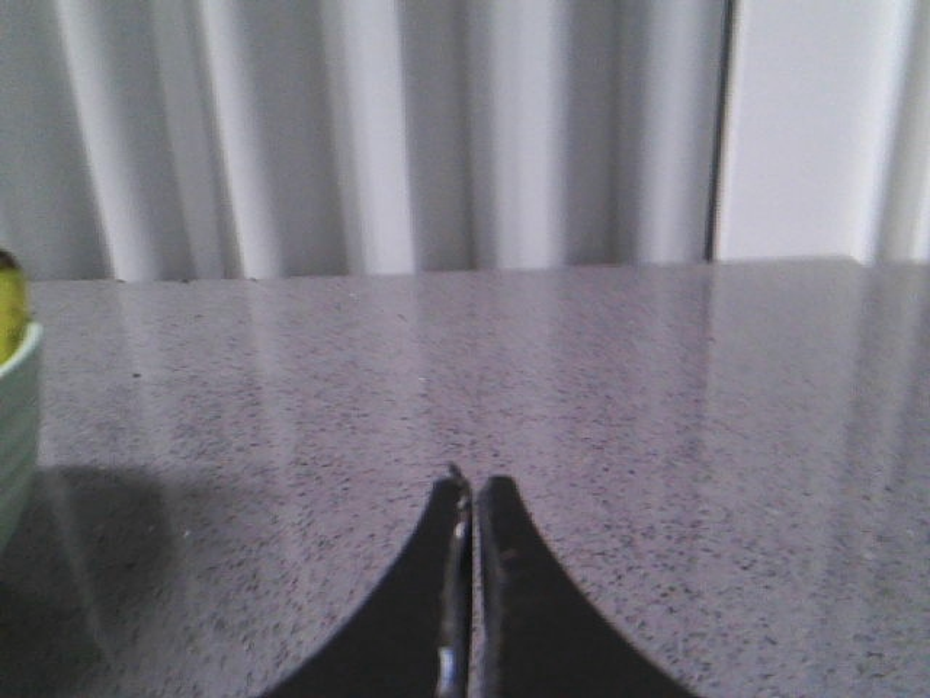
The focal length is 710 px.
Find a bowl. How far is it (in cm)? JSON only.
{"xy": [21, 370], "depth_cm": 22.7}
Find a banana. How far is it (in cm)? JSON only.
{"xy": [15, 304], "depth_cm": 25.3}
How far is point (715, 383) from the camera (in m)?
0.408
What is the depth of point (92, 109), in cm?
64.0
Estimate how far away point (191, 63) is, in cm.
63.2
